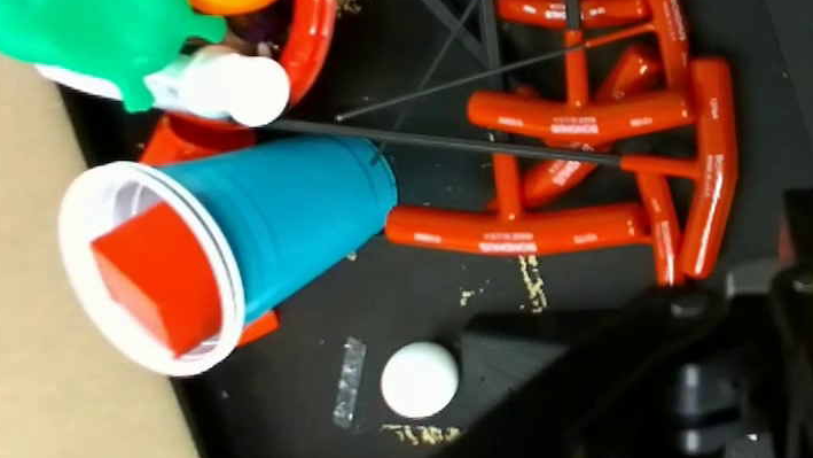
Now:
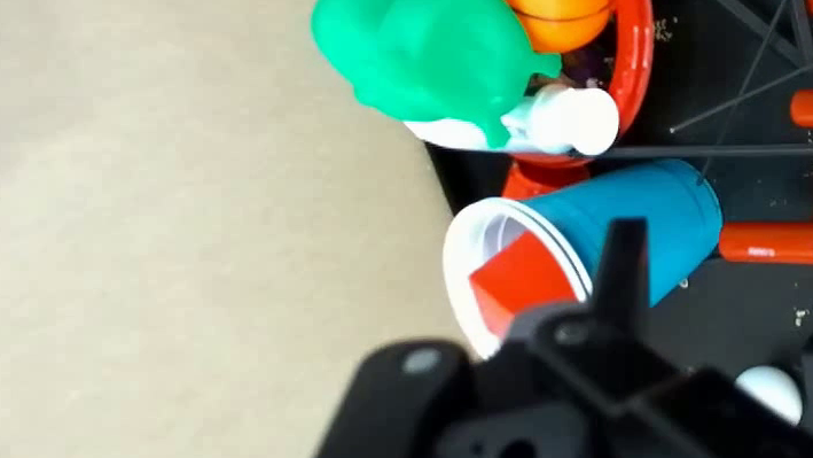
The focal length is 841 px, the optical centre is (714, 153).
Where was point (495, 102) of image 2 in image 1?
[139, 63]
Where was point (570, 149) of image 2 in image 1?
[228, 117]
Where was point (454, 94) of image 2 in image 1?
[86, 50]
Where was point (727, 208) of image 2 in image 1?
[403, 186]
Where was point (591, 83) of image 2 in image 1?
[263, 47]
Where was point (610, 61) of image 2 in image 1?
[287, 25]
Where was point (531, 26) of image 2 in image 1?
out of view
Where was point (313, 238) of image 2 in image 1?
out of view
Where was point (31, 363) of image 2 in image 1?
out of view
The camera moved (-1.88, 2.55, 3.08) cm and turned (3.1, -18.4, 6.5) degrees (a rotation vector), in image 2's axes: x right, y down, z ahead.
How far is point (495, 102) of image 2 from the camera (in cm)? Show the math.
Match in image 1: (139, 63)
Lens distortion: small
Without the rotation = (139, 63) rotated by (-3.1, 18.4, -6.5) degrees = (471, 161)
Disparity in y = 161 - 102 = 59 px
Pixels from centre = 161 - 153 = 8 px
Depth = (focal length * move down - pixels from centre * move ahead) / disparity = (841 * 2.55 - 8 * 3.08) / 59 = (2144.55 - 24.64) / 59 = 2119.91 / 59 = 35.9 cm
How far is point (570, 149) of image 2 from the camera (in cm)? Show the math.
Match in image 1: (228, 117)
Lens distortion: small
Without the rotation = (228, 117) rotated by (-3.1, 18.4, -6.5) degrees = (542, 199)
Disparity in y = 199 - 149 = 50 px
Pixels from centre = 199 - 153 = 46 px
Depth = (focal length * move down - pixels from centre * move ahead) / disparity = (841 * 2.55 - 46 * 3.08) / 50 = (2144.55 - 141.68) / 50 = 2002.87 / 50 = 40.1 cm
